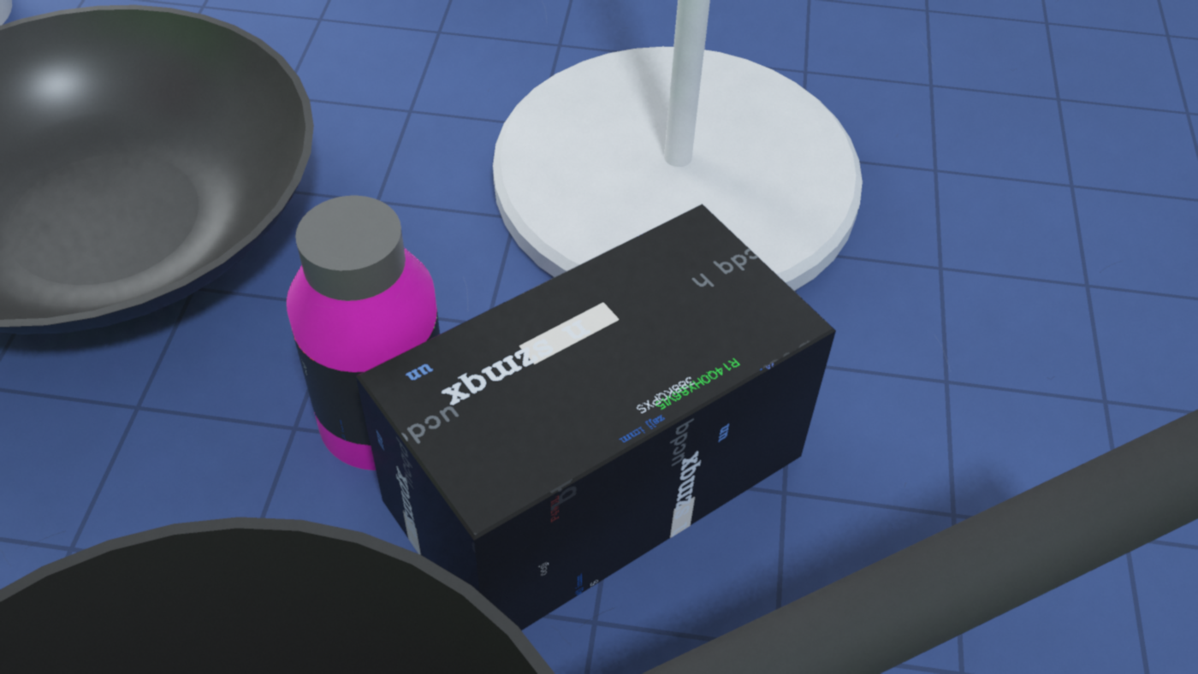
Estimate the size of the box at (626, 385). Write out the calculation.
Actual span ≈ 14.1 cm
Opposite edges: (401, 526), (788, 285)
Span in pixels = √((788 − 401)² + (526 − 285)²) = 456 px
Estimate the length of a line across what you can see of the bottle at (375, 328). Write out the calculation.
Actual span ≈ 4.3 cm
Opposite edges: (297, 349), (436, 312)
Span in pixels = √((436 − 297)² + (349 − 312)²) = 144 px
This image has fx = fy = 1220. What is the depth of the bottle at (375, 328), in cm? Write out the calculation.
Depth = focal length × actual span ÷ span in pixels = 1220 × 4.3 ÷ 144 = 36.4 cm
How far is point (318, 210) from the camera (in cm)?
35.5
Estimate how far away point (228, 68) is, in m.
0.49
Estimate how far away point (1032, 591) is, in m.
0.27
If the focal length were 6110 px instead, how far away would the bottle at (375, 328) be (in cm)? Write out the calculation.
Depth = focal length × actual span ÷ span in pixels = 6110 × 4.3 ÷ 144 = 182.5 cm
